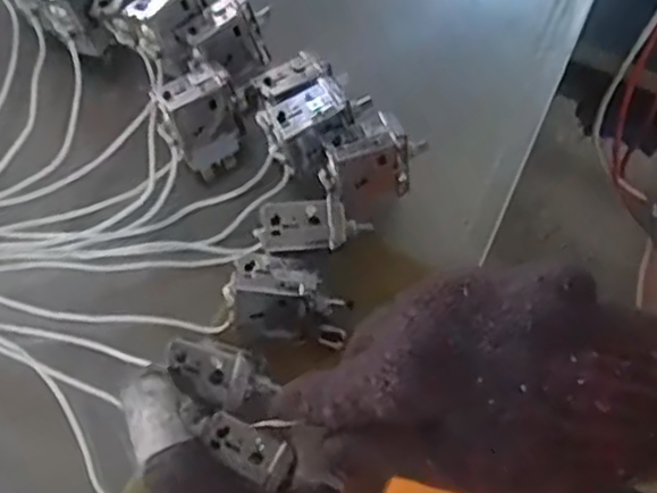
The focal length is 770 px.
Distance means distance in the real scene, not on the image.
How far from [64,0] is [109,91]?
2.88 inches

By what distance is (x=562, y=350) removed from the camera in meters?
0.239

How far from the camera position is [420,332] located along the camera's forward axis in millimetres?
247

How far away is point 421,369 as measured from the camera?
243 millimetres

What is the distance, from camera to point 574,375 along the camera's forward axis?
23.5 cm

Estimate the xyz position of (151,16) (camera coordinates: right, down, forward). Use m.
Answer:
(-0.093, -0.121, 0.410)

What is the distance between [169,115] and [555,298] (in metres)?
0.230

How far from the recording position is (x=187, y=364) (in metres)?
0.338

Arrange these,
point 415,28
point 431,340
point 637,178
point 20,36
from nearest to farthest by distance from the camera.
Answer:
point 431,340 → point 20,36 → point 415,28 → point 637,178

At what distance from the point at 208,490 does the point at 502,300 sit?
0.428 ft

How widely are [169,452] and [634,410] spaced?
0.548 feet

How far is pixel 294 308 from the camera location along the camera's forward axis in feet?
1.200

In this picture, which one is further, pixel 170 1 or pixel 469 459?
pixel 170 1

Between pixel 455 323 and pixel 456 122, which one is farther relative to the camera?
pixel 456 122

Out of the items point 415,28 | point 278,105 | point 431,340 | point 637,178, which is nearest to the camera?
point 431,340

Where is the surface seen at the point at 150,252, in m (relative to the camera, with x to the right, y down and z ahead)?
(-0.093, 0.003, 0.407)

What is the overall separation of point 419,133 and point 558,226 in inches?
19.93

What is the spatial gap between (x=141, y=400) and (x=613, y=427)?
17.9cm

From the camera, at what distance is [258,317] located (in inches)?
14.53

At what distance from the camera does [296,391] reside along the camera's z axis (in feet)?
0.995

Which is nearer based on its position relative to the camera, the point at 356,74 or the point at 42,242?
the point at 42,242

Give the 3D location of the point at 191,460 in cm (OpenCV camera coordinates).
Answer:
(-5.2, 8.1, 29.4)

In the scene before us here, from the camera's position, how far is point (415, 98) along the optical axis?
0.855m
